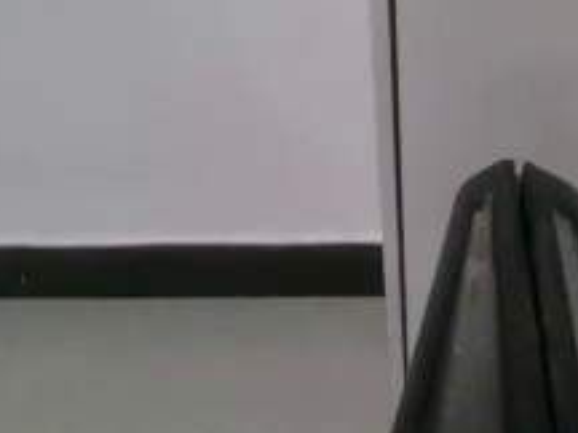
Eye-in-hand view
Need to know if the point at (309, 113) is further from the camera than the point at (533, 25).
yes

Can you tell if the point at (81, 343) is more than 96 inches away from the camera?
no

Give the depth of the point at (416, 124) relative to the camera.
19.9 inches

